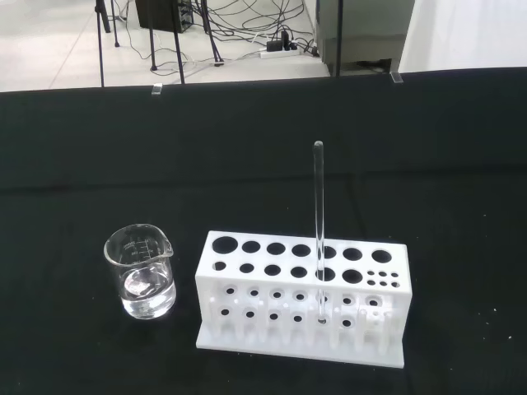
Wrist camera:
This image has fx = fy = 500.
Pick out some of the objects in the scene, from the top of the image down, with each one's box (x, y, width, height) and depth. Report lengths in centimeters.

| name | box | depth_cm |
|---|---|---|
| white power strip | [260, 49, 41, 10] | 297.4 |
| glass stirring rod | [313, 141, 13, 182] | 44.1 |
| glass beaker | [104, 224, 72, 95] | 61.2 |
| white test tube rack | [195, 231, 217, 137] | 54.5 |

